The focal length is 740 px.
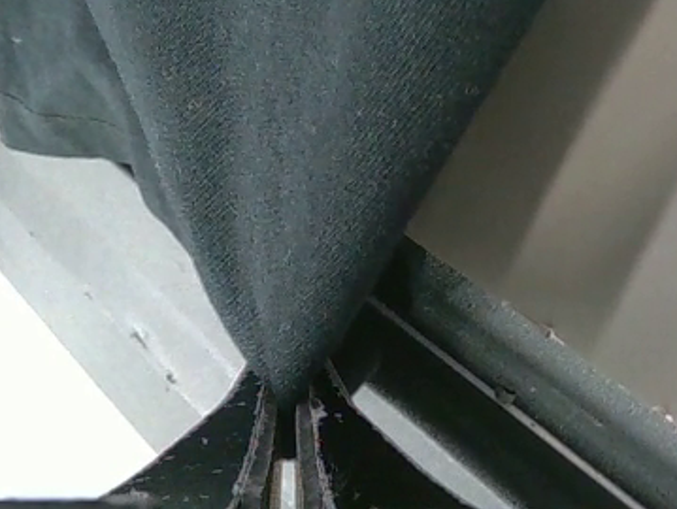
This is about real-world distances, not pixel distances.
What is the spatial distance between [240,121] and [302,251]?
26mm

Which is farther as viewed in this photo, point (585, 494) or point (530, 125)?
point (585, 494)

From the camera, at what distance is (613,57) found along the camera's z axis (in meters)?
0.095

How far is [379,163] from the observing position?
10.8 centimetres

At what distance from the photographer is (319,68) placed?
111 millimetres

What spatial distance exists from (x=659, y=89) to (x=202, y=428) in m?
0.072

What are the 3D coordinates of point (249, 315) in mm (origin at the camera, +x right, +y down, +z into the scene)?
(-16, 11, 134)

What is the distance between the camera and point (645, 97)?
9.4 centimetres

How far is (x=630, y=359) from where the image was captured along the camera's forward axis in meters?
0.113

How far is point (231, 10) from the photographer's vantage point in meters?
0.123

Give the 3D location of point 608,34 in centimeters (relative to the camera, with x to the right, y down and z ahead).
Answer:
(3.4, -2.8, 9.4)

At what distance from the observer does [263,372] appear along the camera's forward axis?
0.394 feet

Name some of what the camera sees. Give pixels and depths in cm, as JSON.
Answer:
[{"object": "cloth", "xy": [272, 76], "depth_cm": 12.0}]

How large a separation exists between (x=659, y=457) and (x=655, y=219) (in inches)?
1.62

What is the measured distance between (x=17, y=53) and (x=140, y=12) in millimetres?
74

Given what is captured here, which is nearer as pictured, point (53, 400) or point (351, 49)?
point (351, 49)

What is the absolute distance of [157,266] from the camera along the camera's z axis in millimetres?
208

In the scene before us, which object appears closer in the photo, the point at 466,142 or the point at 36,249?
the point at 466,142
